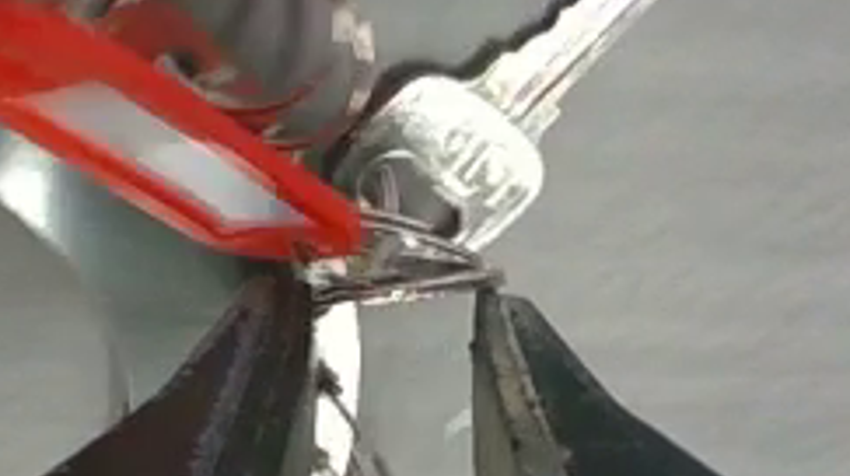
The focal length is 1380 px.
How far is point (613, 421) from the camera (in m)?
0.103
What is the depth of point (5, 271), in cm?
14.6
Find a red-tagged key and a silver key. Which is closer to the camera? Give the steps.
Red-tagged key: pixel (103, 92), depth ≈ 12.5 cm
Silver key: pixel (459, 134), depth ≈ 15.6 cm
Comparison: 12.5 < 15.6
Closer: red-tagged key
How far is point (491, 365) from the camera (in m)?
0.121
